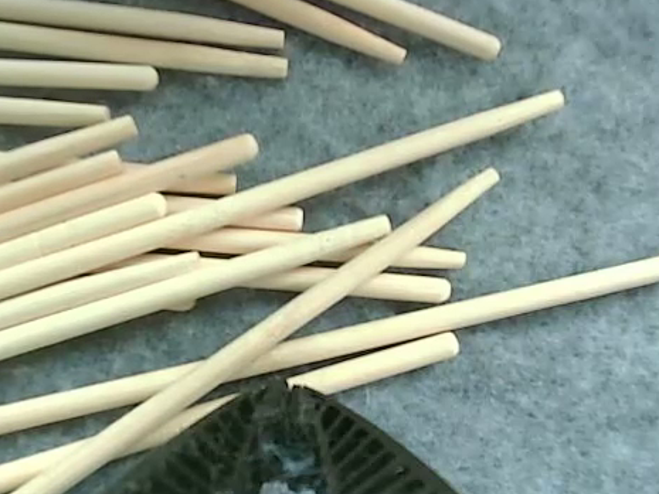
(1) Between the spot at [625, 422] and the spot at [380, 435], which is nearer the lens?
Solution: The closer one is the spot at [380, 435].
(2) farther from camera: the spot at [500, 217] than the spot at [78, 247]? (yes/no)
Solution: Yes.
(3) camera to the spot at [492, 220] distance pls
A rough figure will do.
Solution: 15 cm, roughly.
(4) What's the distance between the spot at [380, 435] and the spot at [625, 422]? A rough figure will do.
Solution: Straight line: 7 cm.
(5) Give the depth of the spot at [97, 191] relative to the camera. A rough figure will do.
Solution: It's 13 cm away.
(6) Distance of the spot at [500, 217] relative to the spot at [78, 247]? A rough figure will do.
Solution: I get 9 cm.
